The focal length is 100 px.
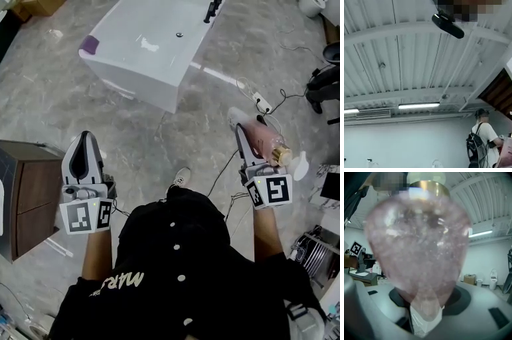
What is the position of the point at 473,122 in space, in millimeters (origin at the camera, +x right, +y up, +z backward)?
(2059, -1509, -4583)

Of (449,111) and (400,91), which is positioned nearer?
(400,91)

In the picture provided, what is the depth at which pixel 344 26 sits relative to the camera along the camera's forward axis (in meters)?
1.230

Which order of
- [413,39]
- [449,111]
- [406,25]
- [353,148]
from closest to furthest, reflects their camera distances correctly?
[406,25] < [413,39] < [353,148] < [449,111]

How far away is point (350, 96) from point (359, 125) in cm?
169.9

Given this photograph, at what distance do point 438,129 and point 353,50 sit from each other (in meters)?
3.795

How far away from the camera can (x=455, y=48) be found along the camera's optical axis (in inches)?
88.07

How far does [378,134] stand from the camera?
10.821 ft

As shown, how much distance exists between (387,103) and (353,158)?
2551 millimetres

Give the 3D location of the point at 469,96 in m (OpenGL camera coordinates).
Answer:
(1.328, -0.333, -3.639)

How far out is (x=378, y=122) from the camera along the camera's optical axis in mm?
3589

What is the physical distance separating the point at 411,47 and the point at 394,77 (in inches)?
31.75

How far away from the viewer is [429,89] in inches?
117.74

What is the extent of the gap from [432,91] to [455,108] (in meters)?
1.925

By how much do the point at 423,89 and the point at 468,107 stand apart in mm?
2128

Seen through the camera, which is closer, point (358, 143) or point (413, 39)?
point (413, 39)

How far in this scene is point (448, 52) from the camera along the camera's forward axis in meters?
2.273

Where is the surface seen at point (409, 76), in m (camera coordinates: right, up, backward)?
(-0.410, 0.175, -2.521)

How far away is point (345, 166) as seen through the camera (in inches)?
84.60

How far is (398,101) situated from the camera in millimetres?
3241

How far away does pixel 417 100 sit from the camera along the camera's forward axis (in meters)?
3.457

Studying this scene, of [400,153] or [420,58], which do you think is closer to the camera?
[420,58]

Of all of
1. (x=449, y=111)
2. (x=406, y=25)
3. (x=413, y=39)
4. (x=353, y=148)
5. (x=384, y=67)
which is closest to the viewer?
(x=406, y=25)
